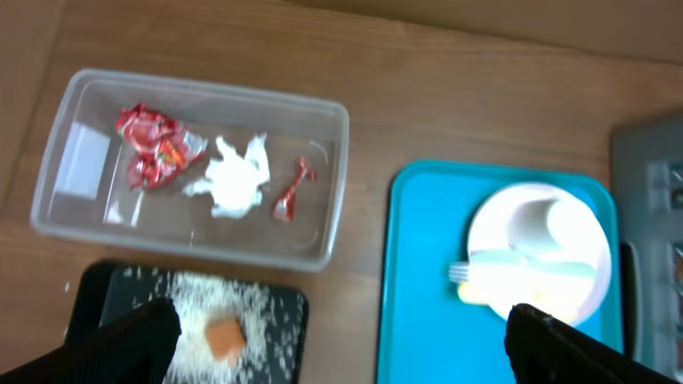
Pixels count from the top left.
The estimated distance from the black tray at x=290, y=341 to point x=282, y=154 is 24.3 cm.
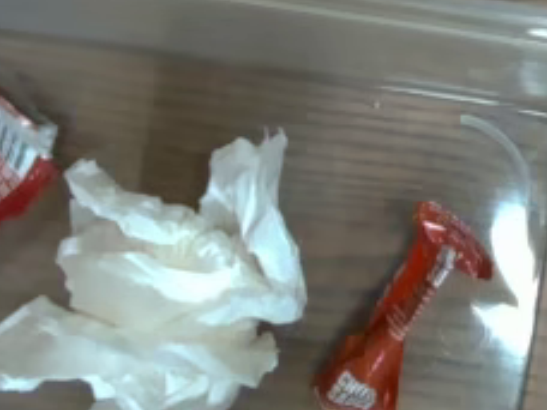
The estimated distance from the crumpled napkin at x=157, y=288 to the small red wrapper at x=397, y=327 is 7.7 cm.
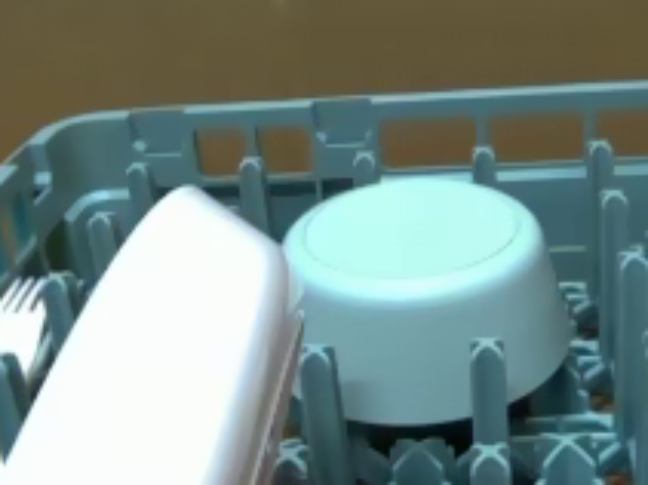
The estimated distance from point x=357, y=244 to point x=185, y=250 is 23.6 cm.
